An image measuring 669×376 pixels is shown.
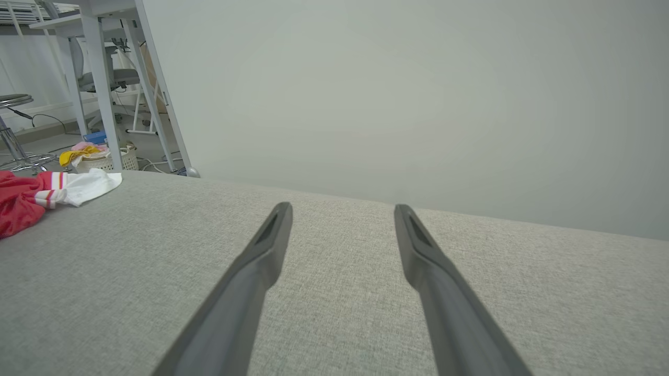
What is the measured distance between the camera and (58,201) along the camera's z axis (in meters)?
0.315

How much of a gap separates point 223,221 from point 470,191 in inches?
17.60

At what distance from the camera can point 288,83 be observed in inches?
20.73

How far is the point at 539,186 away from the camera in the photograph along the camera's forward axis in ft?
1.479

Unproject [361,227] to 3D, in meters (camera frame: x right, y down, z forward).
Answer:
(0.030, 0.043, 0.266)

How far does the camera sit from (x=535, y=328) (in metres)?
0.158

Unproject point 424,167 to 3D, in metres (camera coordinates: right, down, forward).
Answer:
(0.183, -0.039, 0.509)

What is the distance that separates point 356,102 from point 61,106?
331.1 cm

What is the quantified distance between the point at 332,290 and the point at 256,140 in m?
0.508

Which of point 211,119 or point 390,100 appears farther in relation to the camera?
point 211,119

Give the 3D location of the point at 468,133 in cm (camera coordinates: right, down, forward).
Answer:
(24.1, -9.6, 45.3)

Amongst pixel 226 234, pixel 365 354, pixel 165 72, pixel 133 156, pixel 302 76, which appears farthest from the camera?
pixel 133 156

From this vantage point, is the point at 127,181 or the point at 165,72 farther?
the point at 165,72

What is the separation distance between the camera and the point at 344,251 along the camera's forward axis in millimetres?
229

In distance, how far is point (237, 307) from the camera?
0.218 feet

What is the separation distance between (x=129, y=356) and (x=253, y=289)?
0.143 metres

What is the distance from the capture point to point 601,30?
0.330 m

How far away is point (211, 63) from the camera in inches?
22.33

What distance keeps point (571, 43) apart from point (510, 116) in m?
0.122

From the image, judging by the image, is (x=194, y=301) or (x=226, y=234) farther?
(x=226, y=234)

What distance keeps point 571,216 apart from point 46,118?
144.55 inches

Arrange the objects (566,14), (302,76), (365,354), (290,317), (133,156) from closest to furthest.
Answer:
(365,354) → (290,317) → (566,14) → (302,76) → (133,156)

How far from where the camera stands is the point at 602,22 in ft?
1.068
